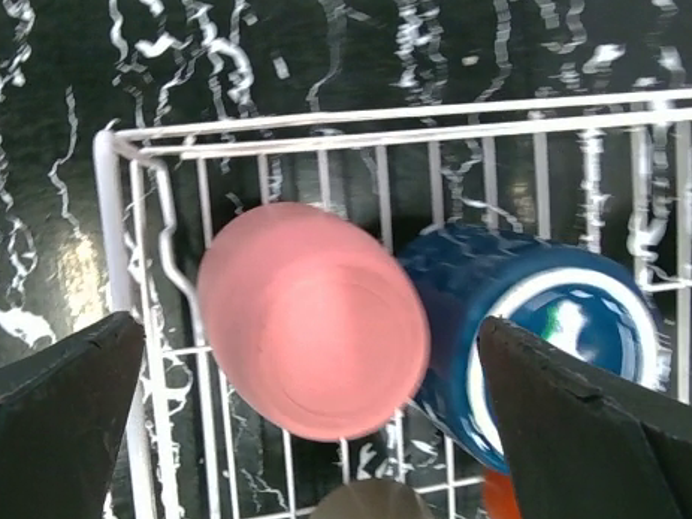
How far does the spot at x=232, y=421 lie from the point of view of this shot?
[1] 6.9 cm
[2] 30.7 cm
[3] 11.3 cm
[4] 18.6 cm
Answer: 2
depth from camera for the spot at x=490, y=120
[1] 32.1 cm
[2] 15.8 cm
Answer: 1
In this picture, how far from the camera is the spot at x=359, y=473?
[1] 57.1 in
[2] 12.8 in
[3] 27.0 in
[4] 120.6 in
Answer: 2
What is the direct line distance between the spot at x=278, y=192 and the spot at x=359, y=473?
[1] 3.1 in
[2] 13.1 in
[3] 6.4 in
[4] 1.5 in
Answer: 3
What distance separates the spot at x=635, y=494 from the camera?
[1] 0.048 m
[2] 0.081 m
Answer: 2
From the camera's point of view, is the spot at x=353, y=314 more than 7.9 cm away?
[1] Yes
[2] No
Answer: 1
